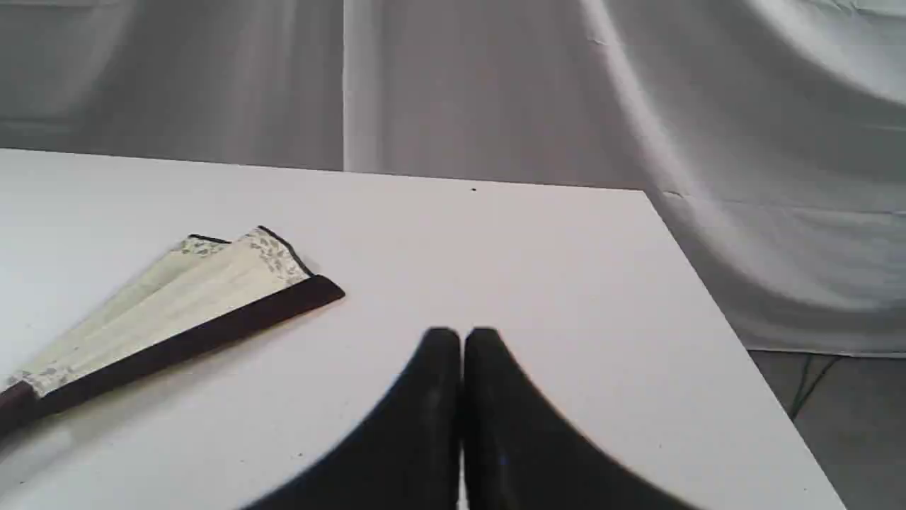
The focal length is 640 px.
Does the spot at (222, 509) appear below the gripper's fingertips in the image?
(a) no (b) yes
b
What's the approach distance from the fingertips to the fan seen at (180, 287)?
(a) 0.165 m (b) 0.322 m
b
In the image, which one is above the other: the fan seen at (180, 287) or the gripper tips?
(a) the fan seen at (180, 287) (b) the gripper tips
a
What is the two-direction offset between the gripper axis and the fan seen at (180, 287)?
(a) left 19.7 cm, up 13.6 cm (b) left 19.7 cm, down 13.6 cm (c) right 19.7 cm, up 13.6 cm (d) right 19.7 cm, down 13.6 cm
b
